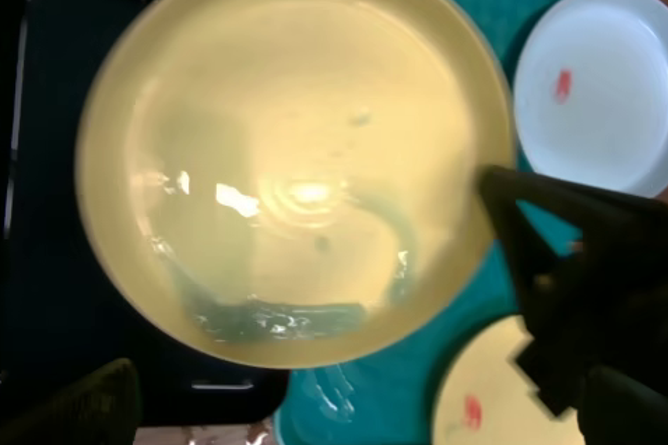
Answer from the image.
forward gap from fingertips along the tool axis to the light cyan plate near 608,90 (centimetres) = 34.1
the yellow-green plate near 289,167 forward offset from the fingertips along the tool axis (centimetres) = 13.0
lateral move to align with the black tray near 11,251 (centimetres; count right as positive) = -21.2
the light cyan plate near 608,90 sideways distance from gripper (centimetres; count right as positive) = +21.9
in-plane offset from the gripper's centerline to the yellow-green plate near 289,167 (centimetres; count right and up as positive) = (-3.3, +0.3)
fingers to the black tray near 11,251 forward along the gripper's axis (centimetres) = 16.7
